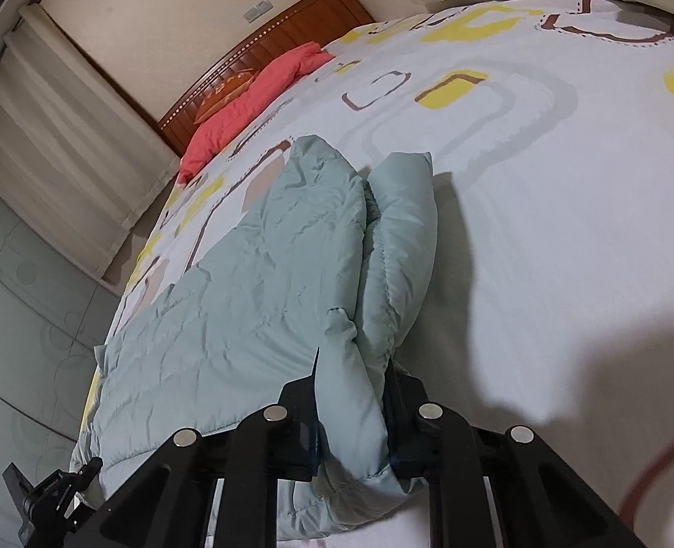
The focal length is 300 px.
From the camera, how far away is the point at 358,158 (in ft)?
0.99

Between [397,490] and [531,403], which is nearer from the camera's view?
[397,490]

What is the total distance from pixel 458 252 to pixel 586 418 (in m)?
0.11

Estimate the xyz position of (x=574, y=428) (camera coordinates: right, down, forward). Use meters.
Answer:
(0.091, 0.059, 0.076)

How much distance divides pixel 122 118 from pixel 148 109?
0.19 meters

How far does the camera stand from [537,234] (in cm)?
13.2

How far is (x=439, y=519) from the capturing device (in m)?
0.04

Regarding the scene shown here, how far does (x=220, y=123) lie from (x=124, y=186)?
3.214 feet

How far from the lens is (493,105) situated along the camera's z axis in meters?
0.21

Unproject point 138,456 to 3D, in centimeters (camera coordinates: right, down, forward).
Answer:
(-19.6, 17.2, 20.2)

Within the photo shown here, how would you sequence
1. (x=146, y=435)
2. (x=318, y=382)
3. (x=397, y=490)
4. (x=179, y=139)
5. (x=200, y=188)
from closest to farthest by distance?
(x=397, y=490) < (x=318, y=382) < (x=146, y=435) < (x=200, y=188) < (x=179, y=139)

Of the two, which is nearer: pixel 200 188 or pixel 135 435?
pixel 135 435

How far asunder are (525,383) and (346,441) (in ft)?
0.27

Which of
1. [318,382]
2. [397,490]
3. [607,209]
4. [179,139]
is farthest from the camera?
[179,139]

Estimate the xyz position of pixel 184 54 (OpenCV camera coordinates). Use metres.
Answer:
(-0.922, -1.298, 1.246)

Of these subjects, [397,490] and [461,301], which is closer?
[397,490]

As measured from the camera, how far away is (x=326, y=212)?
8.74 inches

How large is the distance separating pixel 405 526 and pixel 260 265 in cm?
20.6

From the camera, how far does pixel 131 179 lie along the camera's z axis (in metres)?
1.57

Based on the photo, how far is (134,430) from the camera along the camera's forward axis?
0.749ft

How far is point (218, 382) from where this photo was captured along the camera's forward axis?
0.19 m

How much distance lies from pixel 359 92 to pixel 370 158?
0.26 m

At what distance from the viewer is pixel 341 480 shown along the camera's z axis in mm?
69
